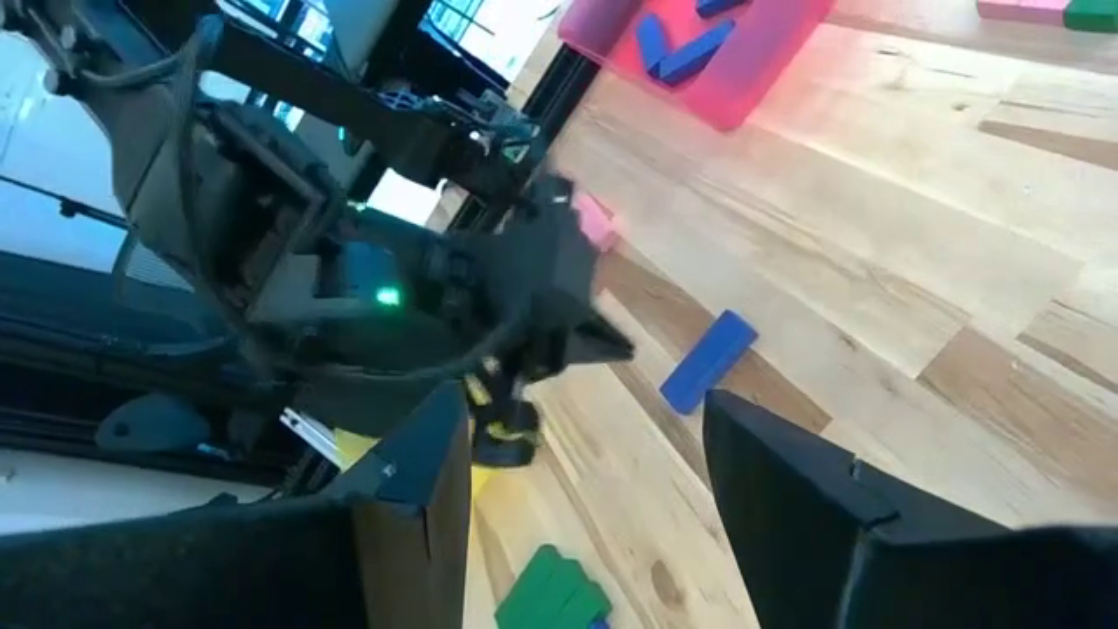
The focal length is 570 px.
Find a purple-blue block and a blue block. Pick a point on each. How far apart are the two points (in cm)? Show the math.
Purple-blue block: pixel (654, 44), depth ≈ 54.5 cm
Blue block: pixel (727, 339), depth ≈ 38.1 cm
Gap in the image plane ≈ 27.9 cm
Depth gap = 54.5 - 38.1 = 16.4 cm
Straight-line distance = √(gap in the image plane² + depth gap²) = √(27.9² + 16.4²) = 32.4 cm
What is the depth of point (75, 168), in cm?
259.9
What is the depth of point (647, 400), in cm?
43.0
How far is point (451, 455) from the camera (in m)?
0.080
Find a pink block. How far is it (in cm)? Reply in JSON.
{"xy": [596, 217], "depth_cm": 53.5}
